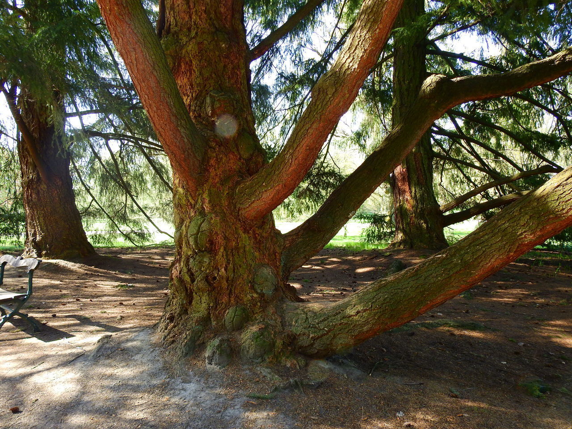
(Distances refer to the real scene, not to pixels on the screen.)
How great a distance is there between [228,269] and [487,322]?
9.83ft

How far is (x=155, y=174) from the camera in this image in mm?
9969

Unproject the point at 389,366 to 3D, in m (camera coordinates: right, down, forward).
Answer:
(0.82, 1.21, 3.13)

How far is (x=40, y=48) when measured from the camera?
4840 millimetres

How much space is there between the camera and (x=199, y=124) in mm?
3416

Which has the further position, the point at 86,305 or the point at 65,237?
the point at 65,237

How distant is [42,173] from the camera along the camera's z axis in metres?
7.57

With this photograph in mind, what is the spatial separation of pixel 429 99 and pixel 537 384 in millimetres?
2473

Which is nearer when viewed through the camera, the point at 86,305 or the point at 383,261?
the point at 86,305

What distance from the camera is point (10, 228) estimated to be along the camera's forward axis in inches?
380

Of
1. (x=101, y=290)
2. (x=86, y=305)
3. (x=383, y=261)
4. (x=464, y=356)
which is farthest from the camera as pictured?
(x=383, y=261)

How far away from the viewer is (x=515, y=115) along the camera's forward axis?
310 inches

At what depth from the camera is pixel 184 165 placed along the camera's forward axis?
3.07 metres

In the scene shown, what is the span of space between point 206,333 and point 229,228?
858 mm

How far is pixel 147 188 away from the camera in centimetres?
1016

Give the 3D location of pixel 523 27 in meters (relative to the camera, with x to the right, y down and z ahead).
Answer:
(2.62, -2.06, 4.33)

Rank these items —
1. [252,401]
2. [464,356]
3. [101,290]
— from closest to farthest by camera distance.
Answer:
[252,401] < [464,356] < [101,290]

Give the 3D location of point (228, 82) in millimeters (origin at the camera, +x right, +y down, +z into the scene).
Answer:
(-523, -1194, 3561)

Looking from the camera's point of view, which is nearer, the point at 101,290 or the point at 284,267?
the point at 284,267

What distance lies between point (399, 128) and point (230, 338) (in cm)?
247

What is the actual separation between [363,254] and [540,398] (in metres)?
6.06

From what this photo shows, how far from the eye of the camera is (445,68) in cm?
881

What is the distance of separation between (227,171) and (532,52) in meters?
5.80
